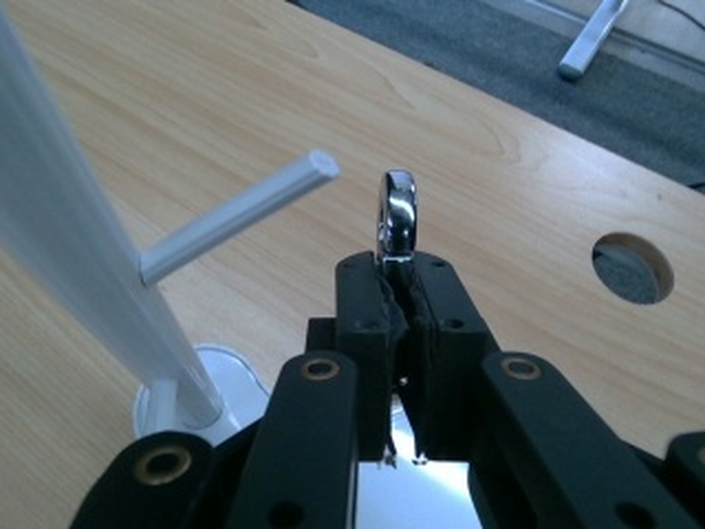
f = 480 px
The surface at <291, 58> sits 0.354 m from the camera.
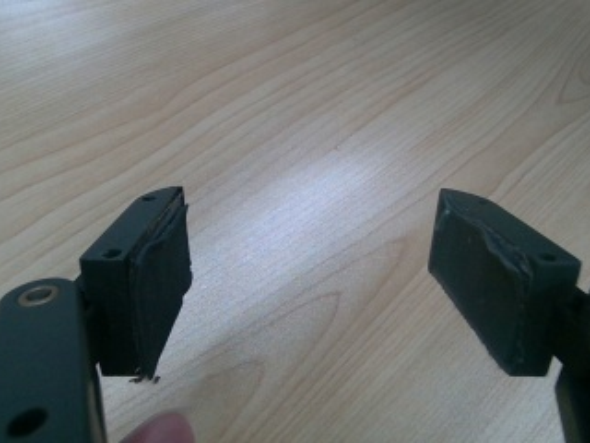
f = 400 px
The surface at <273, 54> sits 0.221 m from the camera.
